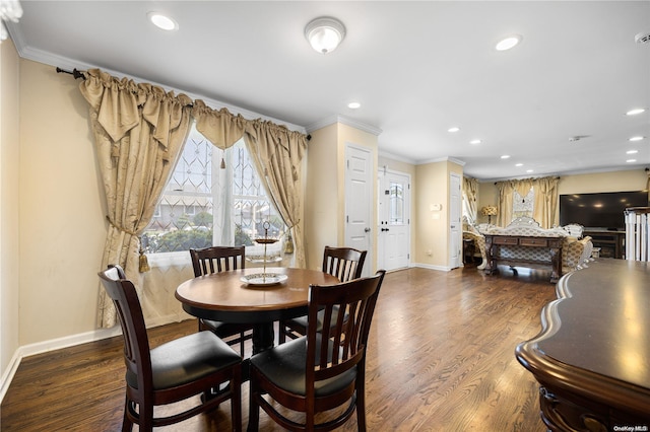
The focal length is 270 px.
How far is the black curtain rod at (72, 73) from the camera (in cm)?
233.0
